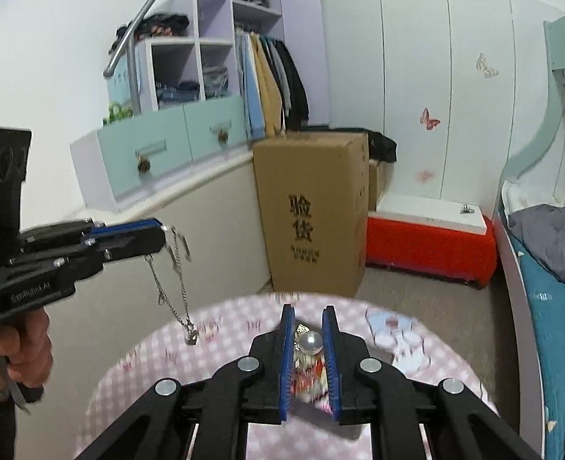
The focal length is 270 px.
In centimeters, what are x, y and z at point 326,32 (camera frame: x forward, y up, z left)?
(132.3, 123.1, -23.6)

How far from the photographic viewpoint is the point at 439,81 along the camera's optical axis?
3.790 ft

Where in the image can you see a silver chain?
[183,291]

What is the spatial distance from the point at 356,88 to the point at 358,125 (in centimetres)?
23.6

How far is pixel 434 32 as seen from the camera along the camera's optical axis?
1.02m

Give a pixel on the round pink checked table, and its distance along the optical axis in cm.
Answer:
[229, 325], 40.7 cm

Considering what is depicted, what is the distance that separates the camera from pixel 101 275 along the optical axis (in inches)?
25.63

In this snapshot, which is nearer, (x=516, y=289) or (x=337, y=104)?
(x=516, y=289)

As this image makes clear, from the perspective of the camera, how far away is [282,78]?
1.31 meters

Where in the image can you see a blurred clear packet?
(313, 383)

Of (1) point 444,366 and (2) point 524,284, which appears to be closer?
(1) point 444,366

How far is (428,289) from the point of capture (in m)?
1.33

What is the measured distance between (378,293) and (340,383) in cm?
143.8

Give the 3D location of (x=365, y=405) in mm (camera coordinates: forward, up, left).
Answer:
(61, -49, -23)

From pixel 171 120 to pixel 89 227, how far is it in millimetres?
888

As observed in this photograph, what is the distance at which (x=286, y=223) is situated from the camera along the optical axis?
4.065 ft

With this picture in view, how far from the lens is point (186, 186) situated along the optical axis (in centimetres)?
92.0

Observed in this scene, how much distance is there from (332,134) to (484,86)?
0.96 m

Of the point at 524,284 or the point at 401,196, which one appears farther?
the point at 401,196

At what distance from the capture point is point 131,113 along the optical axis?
0.88 meters
